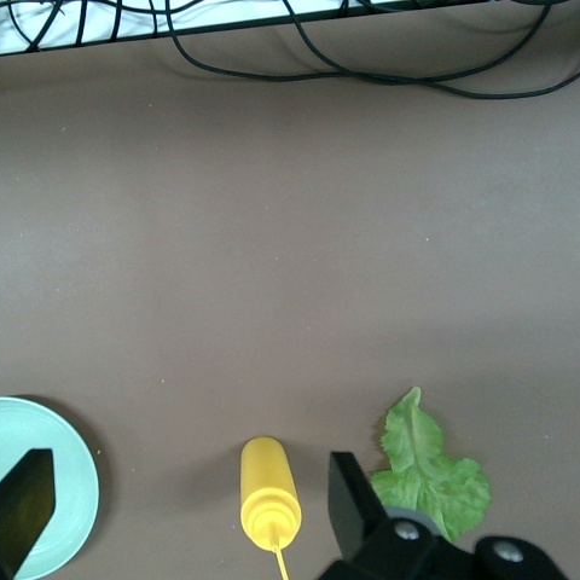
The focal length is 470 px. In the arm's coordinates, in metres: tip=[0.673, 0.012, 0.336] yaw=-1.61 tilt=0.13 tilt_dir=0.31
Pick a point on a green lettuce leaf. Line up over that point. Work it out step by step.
Green lettuce leaf: at (434, 483)
Spot straight below the gripper: (228, 350)
Offset right in the image ≈ 0.214 m
Offset up in the image ≈ -0.140 m
Image right, in the arm's axes = (cos(yaw), sin(yaw)) = (cos(-1.61), sin(-1.61)) = (-0.039, -0.999)
Image up, in the arm's axes = (-sin(yaw), cos(yaw)) = (0.999, -0.039)
Move = offset right · image right + offset up · image up = 0.214 · (-0.039, -0.999) + (-0.140) · (0.999, -0.039) = (-0.148, -0.208) m
Target = tip + move = (0.673, 0.012) + (-0.148, -0.208) = (0.525, -0.196) m
Length of the move = √((-0.148)² + (-0.208)²) = 0.255 m
Lined up before moving (within 0.02 m)? 0.255 ≥ 0.02, so no
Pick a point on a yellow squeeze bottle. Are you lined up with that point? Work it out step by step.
Yellow squeeze bottle: at (270, 514)
Spot straight below the gripper: (228, 350)
Offset right in the image ≈ 0.036 m
Offset up in the image ≈ -0.107 m
Image right, in the arm's axes = (cos(yaw), sin(yaw)) = (cos(-1.61), sin(-1.61)) = (-0.039, -0.999)
Image up, in the arm's axes = (-sin(yaw), cos(yaw)) = (0.999, -0.039)
Move = offset right · image right + offset up · image up = 0.036 · (-0.039, -0.999) + (-0.107) · (0.999, -0.039) = (-0.108, -0.032) m
Target = tip + move = (0.673, 0.012) + (-0.108, -0.032) = (0.565, -0.020) m
Length of the move = √((-0.108)² + (-0.032)²) = 0.113 m
Lined up (within 0.02 m)? 0.113 ≥ 0.02, so no
